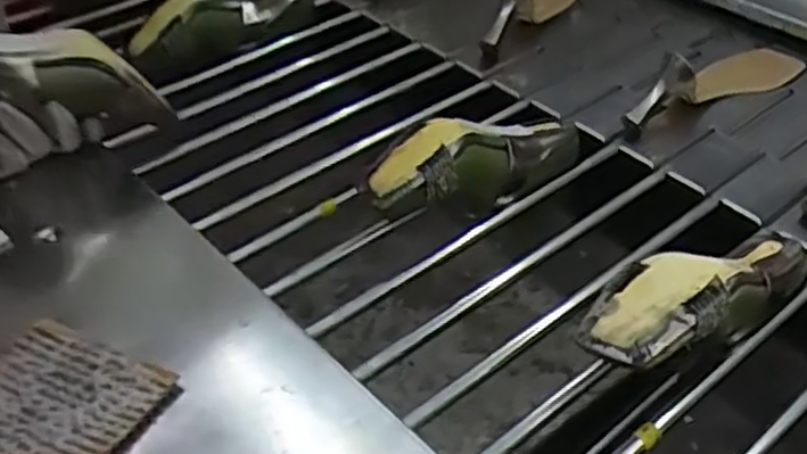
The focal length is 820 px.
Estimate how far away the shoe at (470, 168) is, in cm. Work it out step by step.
Edge pixels: (370, 165), (572, 165)
Physical size across the view ≈ 19.4 cm
Size in the image = 572 - 370 = 202 px
Distance = focal length · physical size / size in the image = 820 · 19.4 / 202 = 78.8 cm
